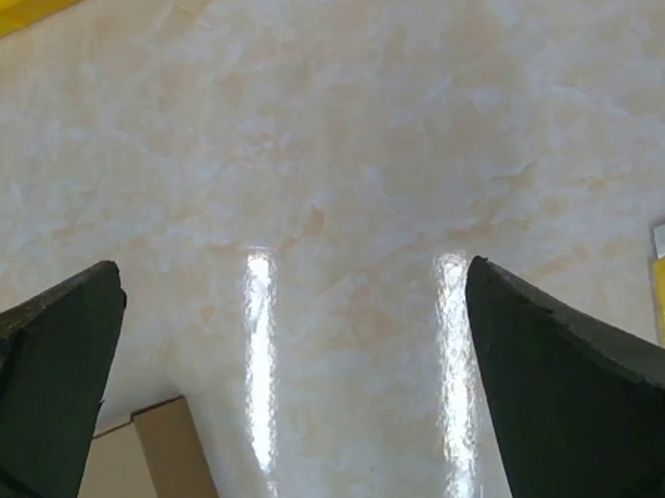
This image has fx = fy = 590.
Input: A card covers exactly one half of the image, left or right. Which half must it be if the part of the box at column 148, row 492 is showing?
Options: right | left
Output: right
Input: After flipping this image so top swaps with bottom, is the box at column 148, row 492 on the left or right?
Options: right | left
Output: left
